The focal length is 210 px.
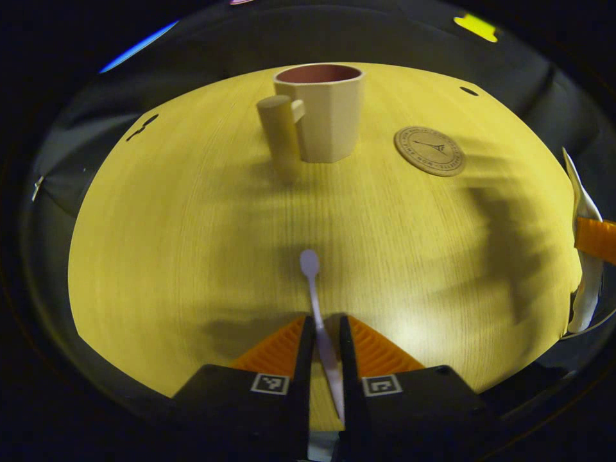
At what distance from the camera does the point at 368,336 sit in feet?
0.337

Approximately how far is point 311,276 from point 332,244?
34 millimetres

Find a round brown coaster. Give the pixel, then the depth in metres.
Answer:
[430, 151], 0.191 metres

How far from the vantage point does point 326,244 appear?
0.166 m

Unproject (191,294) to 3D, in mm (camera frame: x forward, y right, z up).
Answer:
(163, -111, -66)

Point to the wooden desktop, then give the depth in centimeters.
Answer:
[188,212], 19.7 centimeters

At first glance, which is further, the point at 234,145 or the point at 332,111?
the point at 234,145

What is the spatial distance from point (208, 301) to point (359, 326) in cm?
13.0

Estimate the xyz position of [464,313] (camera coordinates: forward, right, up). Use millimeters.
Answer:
(125, 134, -82)

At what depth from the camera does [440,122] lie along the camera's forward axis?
8.30 inches

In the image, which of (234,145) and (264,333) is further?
(234,145)

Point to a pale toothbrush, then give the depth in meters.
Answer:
[316, 308], 0.144 meters

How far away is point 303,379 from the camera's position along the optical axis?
6.4 cm

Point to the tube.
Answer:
(590, 287)

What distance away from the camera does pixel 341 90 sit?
0.385 feet

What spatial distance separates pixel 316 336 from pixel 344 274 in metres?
0.058

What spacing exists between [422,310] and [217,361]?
0.186 metres

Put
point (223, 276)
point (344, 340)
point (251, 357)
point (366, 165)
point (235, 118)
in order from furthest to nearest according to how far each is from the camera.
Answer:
point (235, 118) → point (366, 165) → point (223, 276) → point (344, 340) → point (251, 357)

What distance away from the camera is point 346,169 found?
19.2 cm

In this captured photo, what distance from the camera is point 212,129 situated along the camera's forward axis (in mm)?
253

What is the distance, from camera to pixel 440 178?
0.581 ft

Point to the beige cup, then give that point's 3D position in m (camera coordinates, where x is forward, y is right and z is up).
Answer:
(323, 111), at (0.136, 0.010, 0.106)
